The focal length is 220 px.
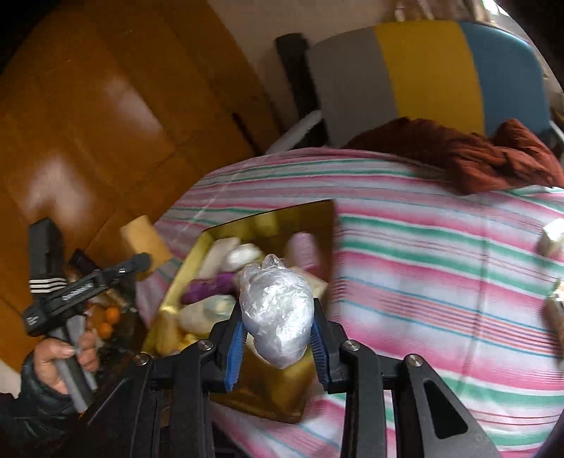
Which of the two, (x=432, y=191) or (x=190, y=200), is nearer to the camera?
(x=432, y=191)

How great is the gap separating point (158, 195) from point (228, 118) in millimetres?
601

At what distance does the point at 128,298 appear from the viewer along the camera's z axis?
516 millimetres

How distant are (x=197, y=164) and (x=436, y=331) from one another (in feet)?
3.755

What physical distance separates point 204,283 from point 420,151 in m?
0.461

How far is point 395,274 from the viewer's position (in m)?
0.233

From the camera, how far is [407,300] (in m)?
0.206

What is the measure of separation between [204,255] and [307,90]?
3.341 feet

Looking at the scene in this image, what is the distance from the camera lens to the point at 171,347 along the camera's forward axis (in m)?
0.263

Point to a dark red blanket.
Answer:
(475, 155)

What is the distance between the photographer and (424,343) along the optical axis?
16.6 cm

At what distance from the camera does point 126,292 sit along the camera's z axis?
534 mm

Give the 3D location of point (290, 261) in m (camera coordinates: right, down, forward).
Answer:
(0.018, 0.020, 0.283)

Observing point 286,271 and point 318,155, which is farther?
point 318,155

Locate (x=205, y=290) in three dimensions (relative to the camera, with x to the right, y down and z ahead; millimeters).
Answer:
(-110, 69, 318)

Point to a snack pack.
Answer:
(555,309)

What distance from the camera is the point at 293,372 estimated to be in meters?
0.214

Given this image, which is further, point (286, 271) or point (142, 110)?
point (142, 110)

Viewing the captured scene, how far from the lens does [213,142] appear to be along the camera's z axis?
3.444 ft
